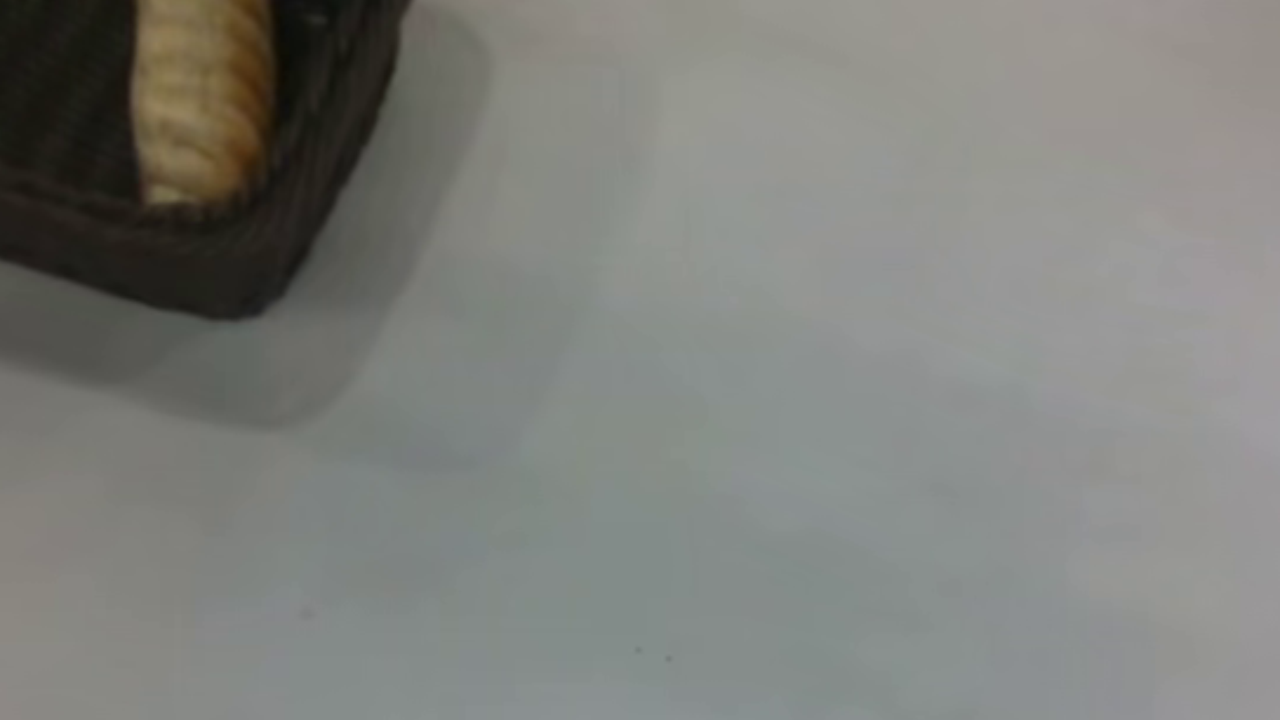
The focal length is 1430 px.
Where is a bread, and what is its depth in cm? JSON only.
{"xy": [205, 55], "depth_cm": 44.7}
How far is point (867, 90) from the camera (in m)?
0.552
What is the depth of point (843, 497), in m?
0.475
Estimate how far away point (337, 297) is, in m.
0.507
